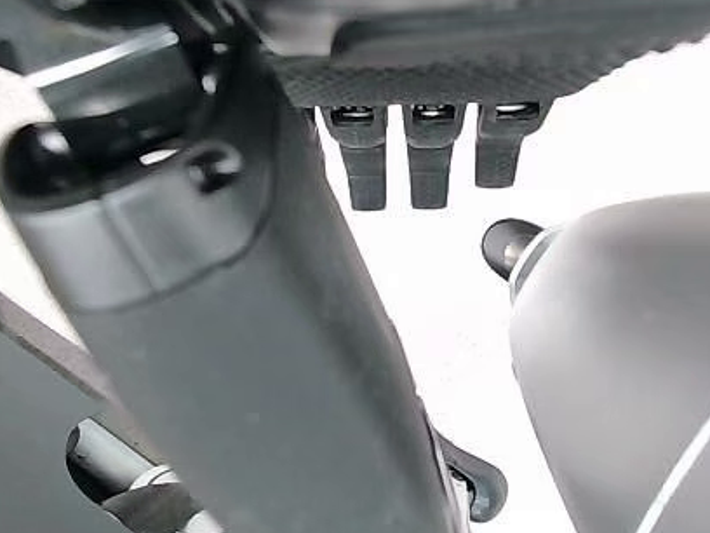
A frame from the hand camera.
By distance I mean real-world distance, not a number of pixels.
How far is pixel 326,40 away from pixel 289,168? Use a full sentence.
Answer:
Between pixel 326,40 and pixel 289,168, the distance is 1.6 centimeters.
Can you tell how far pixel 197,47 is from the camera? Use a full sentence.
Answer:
Looking through the camera, pixel 197,47 is about 5.9 centimeters away.
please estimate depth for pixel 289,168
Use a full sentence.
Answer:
In this image, the depth of pixel 289,168 is roughly 6.6 centimeters.
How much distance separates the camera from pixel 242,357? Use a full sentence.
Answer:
Relative to the camera, pixel 242,357 sits at a depth of 6.7 centimeters.
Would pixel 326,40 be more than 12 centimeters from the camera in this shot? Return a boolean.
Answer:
false
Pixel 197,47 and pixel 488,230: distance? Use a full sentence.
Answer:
Between pixel 197,47 and pixel 488,230, the distance is 50.2 centimeters.
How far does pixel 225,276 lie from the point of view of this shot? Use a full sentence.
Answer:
The camera sees pixel 225,276 at a depth of 6.1 centimeters.
